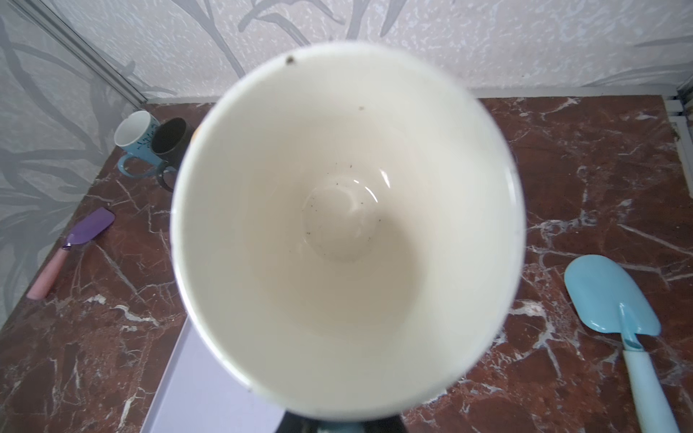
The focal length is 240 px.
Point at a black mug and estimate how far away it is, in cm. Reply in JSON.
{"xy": [171, 137], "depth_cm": 47.8}
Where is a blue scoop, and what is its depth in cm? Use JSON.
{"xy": [612, 305], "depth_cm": 27.4}
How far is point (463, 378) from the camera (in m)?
0.293
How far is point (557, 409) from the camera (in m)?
0.264
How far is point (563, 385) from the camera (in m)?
0.270
